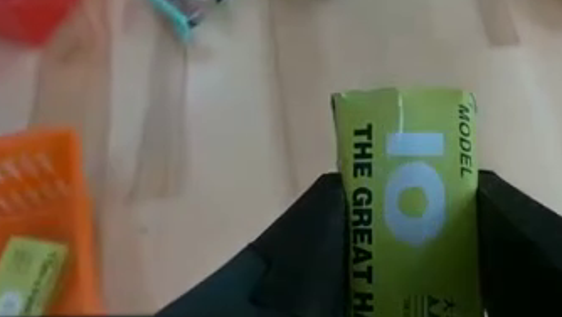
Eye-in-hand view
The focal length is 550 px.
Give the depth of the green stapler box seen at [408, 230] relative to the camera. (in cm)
10 centimetres

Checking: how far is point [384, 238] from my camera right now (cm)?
10 centimetres

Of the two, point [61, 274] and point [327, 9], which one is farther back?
point [327, 9]

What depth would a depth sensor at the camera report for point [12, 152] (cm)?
27 centimetres

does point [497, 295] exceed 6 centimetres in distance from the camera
yes

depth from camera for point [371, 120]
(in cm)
10 centimetres

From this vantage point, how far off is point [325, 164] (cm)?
32 centimetres

